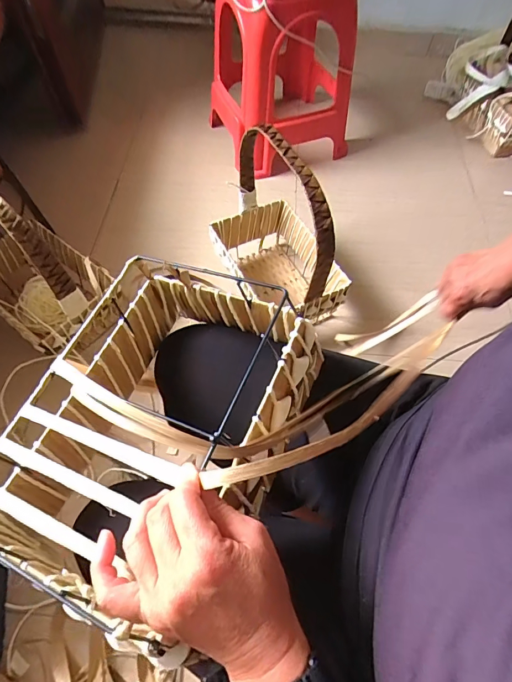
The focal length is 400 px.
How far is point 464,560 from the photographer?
203 mm

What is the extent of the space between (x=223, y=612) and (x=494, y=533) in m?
0.154

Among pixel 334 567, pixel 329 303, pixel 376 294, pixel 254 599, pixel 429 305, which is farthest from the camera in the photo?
pixel 376 294

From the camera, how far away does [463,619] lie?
18.9 cm

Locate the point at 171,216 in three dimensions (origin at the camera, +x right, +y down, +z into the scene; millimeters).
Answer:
(-282, -413, 1323)

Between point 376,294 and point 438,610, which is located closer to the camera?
point 438,610

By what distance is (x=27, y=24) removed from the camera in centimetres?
123.8

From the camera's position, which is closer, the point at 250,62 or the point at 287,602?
the point at 287,602

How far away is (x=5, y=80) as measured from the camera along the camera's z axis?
140.3cm

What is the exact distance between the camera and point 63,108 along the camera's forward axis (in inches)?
56.21

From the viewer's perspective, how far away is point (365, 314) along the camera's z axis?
110.2 cm

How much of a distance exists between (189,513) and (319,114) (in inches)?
53.89

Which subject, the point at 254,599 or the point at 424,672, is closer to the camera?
the point at 424,672

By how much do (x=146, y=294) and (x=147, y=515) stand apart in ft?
0.943

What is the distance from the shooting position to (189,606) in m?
0.225

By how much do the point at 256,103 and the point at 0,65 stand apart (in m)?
0.920

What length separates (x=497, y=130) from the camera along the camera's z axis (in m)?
1.486

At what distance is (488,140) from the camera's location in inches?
60.05

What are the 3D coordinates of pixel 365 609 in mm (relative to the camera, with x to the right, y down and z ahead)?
(85, 210, 311)

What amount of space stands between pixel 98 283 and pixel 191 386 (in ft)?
1.776

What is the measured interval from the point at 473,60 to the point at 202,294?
5.953ft

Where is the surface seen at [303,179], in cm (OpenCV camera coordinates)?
(8.8, -29.9, 73.6)

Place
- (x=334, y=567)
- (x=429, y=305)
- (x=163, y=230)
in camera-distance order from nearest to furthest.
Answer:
1. (x=334, y=567)
2. (x=429, y=305)
3. (x=163, y=230)
